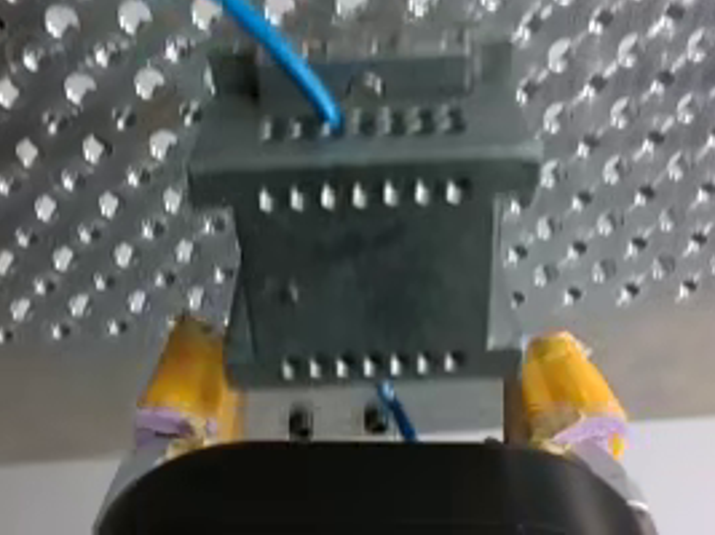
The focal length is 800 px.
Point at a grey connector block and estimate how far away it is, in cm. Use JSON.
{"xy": [362, 204], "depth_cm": 9.6}
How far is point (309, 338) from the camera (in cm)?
10.9
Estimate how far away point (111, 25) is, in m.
0.225
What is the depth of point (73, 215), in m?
0.258
